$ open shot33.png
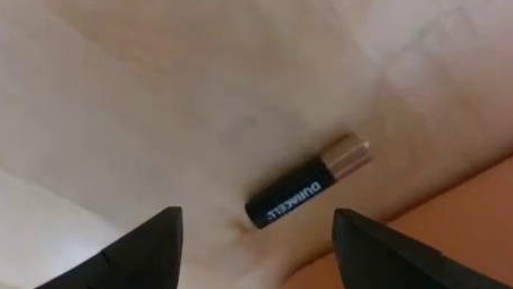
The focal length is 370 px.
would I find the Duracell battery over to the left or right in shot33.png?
right
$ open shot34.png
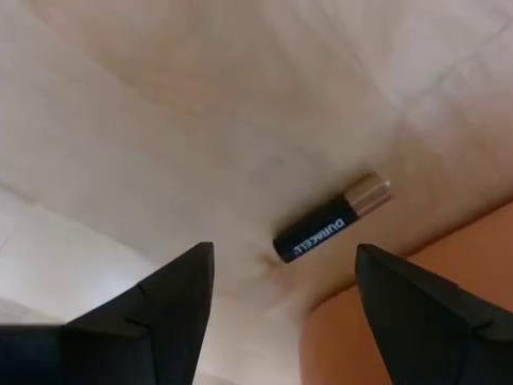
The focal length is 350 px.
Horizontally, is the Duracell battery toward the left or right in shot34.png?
right
